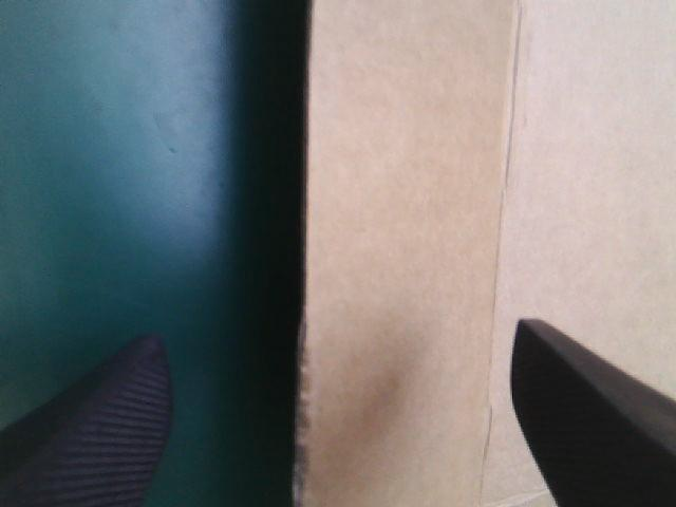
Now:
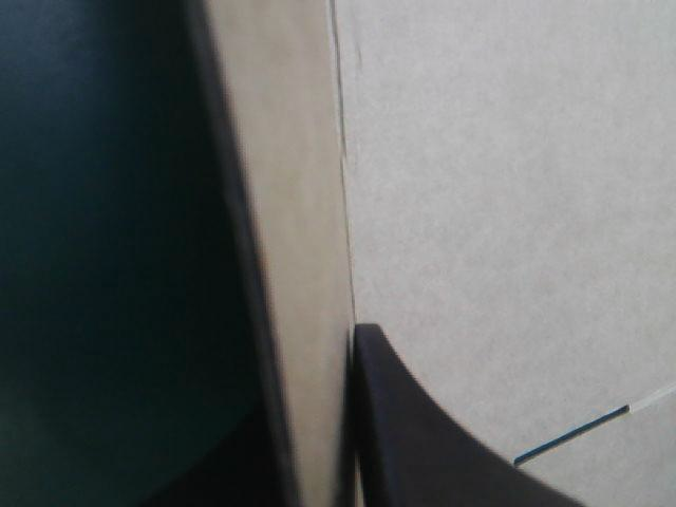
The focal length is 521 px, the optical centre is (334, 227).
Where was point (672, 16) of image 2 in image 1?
out of view
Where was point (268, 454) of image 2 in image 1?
on the gripper
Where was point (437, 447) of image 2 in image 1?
on the gripper
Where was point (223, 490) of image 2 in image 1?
on the gripper
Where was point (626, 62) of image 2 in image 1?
out of view
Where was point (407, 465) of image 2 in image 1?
on the gripper
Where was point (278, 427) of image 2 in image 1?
on the gripper
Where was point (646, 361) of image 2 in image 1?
out of view
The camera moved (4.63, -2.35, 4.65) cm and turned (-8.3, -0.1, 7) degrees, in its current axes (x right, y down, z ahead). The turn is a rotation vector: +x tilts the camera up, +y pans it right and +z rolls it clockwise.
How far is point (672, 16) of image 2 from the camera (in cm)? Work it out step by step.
Same point in image 1: out of view, so can't triangulate
Depth ≈ 18.8 cm
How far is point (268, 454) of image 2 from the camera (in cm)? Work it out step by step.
Same point in image 1: it moves with the camera, so can't triangulate
Depth ≈ 7.0 cm
